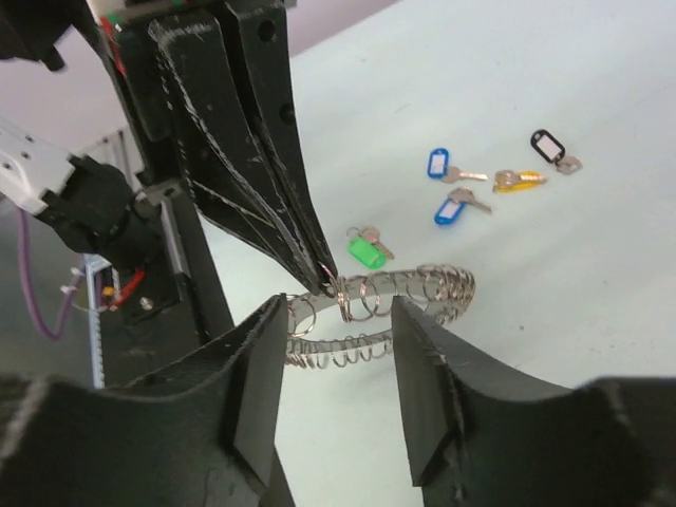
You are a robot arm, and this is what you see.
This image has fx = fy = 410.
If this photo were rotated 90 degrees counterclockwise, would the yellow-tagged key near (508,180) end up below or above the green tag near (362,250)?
above
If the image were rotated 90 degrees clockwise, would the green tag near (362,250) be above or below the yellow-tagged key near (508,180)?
above
